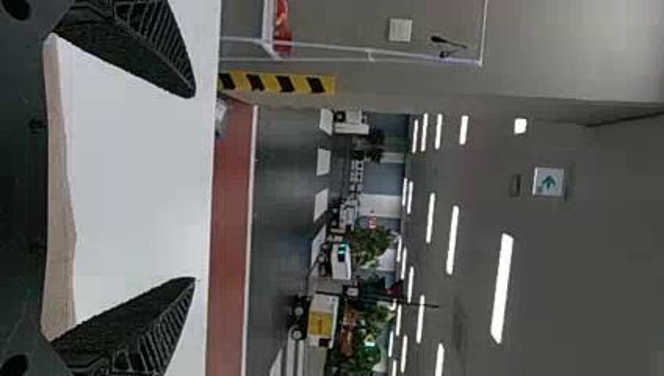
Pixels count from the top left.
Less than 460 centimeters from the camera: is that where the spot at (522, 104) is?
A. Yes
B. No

A

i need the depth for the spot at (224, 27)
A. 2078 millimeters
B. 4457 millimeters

A

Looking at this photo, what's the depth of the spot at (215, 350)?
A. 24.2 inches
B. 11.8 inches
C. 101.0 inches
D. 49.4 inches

C

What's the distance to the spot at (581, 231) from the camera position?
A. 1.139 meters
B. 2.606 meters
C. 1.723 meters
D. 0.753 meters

B

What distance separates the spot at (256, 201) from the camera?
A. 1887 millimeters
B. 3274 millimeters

B

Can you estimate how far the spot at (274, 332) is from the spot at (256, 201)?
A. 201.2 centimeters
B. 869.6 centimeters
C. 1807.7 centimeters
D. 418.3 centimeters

A

